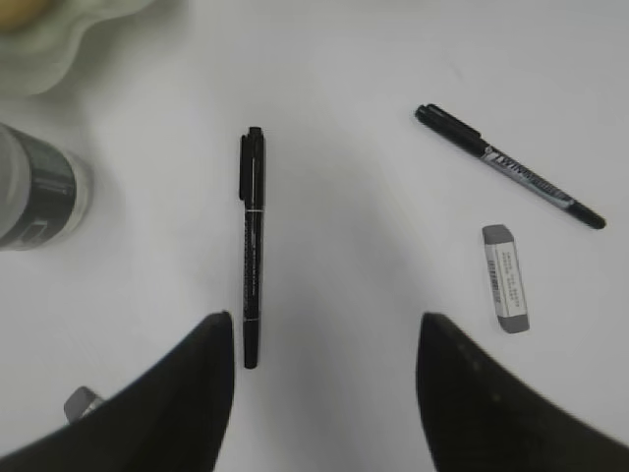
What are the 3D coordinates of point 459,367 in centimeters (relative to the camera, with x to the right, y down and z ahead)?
(2.7, 2.8, 9.0)

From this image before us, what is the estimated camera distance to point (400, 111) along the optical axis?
0.30 meters

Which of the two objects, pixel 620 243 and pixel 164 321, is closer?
pixel 164 321

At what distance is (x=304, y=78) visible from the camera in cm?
29.2

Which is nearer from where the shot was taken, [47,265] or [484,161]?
[47,265]

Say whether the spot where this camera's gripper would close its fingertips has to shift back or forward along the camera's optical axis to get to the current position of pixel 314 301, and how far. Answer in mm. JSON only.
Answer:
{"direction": "forward", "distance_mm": 165}

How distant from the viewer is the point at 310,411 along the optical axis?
28.3 cm

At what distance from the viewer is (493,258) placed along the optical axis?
292mm

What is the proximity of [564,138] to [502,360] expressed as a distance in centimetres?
14.5

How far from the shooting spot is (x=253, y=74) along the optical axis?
28.8 centimetres

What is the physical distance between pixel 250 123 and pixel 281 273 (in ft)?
0.30

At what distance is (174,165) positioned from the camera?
28.0cm

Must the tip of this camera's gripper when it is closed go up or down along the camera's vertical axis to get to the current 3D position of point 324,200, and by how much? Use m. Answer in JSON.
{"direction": "up", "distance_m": 0.042}

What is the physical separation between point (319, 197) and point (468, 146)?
0.10 metres

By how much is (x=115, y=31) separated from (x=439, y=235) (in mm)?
225

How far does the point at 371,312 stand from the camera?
29.0 centimetres

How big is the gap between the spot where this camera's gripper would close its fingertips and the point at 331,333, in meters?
0.17

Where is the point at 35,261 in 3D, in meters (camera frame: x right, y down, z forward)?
(-0.154, 0.024, 0.269)

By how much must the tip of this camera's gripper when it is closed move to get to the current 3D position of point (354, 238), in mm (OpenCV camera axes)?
(21, -19, 170)

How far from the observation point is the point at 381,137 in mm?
295

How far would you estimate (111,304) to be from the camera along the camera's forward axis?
273 mm

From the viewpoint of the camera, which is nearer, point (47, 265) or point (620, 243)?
point (47, 265)

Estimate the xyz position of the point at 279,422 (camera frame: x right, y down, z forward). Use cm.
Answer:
(-2.0, 11.8, 28.1)

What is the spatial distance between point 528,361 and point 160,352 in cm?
22.0

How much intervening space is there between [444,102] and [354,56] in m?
0.06
